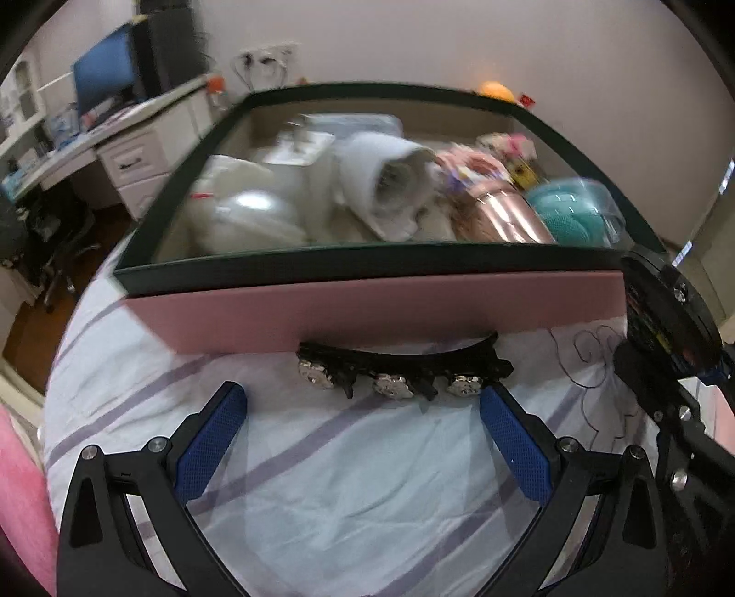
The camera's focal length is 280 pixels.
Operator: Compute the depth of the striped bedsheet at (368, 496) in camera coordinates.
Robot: 86mm
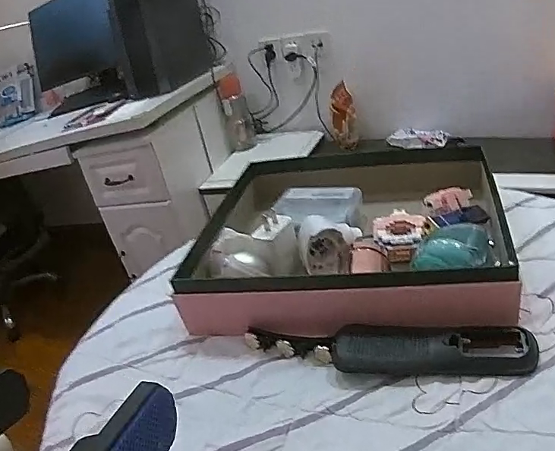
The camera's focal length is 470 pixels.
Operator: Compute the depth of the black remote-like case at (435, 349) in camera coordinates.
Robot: 306mm
